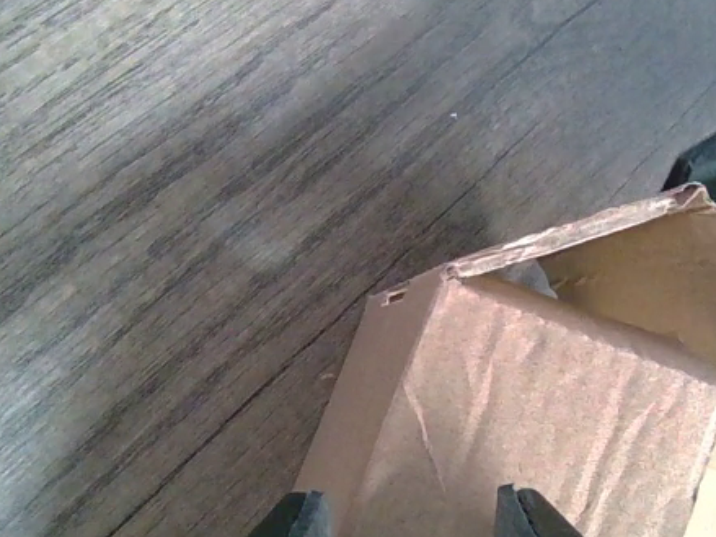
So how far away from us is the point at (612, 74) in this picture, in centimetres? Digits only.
23.3
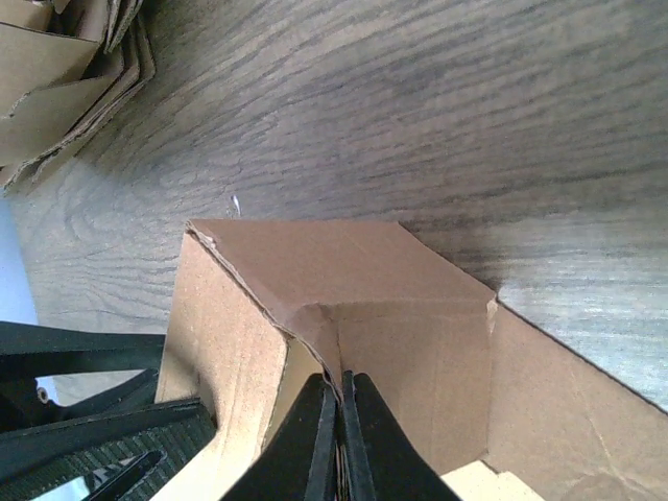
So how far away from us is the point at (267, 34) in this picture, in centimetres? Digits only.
19.8
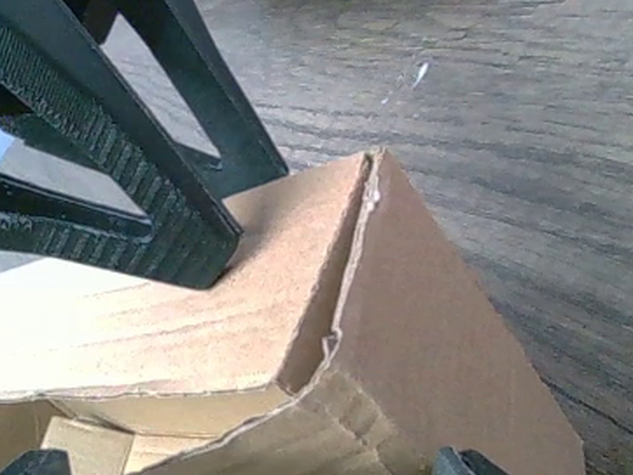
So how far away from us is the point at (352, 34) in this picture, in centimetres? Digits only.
32.7
